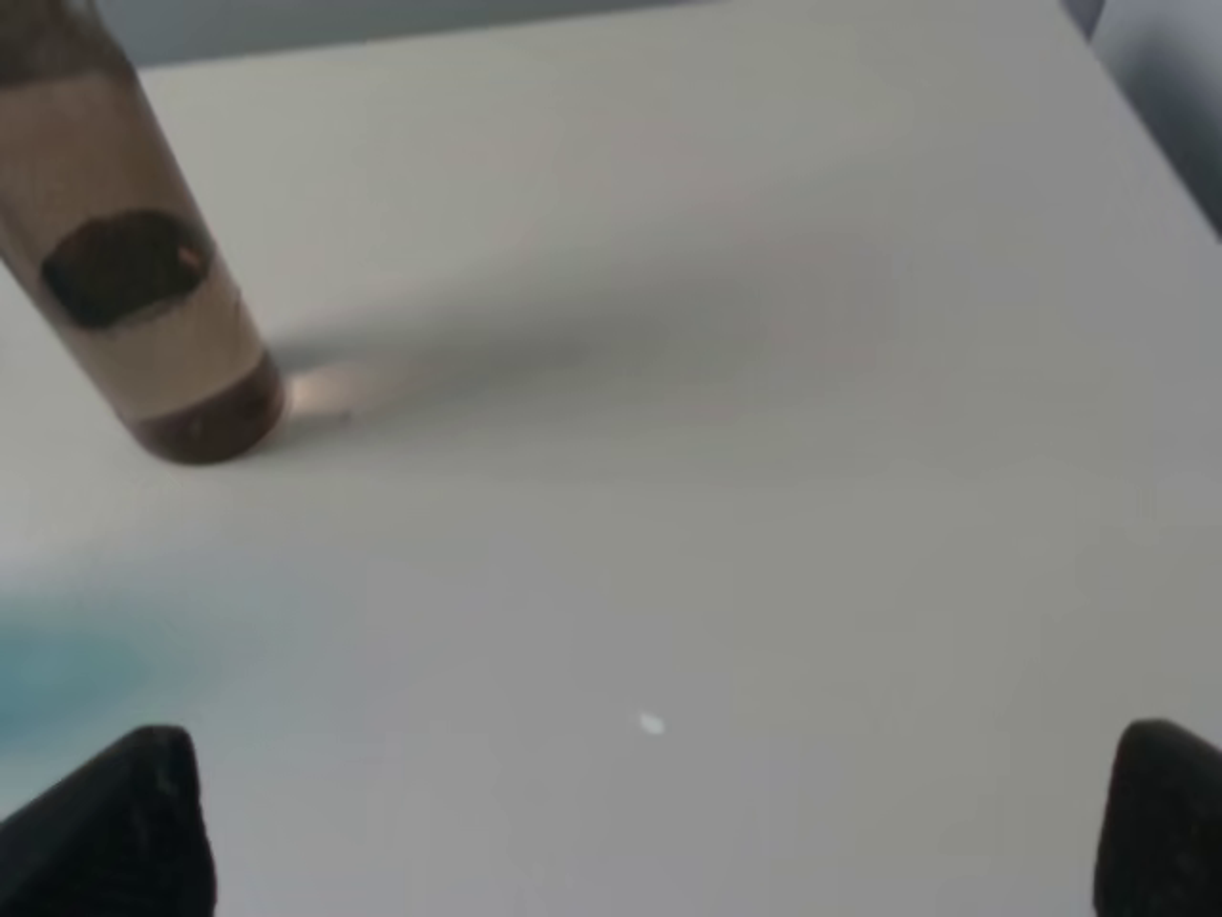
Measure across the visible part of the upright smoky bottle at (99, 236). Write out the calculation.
Actual span ≈ 5.5 cm
Opposite edges: (15, 277), (189, 194)
Span in the image = √((189 - 15)² + (277 - 194)²) = 193 px
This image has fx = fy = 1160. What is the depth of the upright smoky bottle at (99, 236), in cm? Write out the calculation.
Depth = focal length · actual span / span in the image = 1160 · 5.5 / 193 = 33.1 cm
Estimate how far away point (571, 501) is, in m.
0.412
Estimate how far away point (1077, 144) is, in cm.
50.7
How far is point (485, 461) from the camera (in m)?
0.423
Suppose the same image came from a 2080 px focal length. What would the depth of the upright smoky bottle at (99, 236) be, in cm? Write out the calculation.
Depth = focal length · actual span / span in the image = 2080 · 5.5 / 193 = 59.3 cm
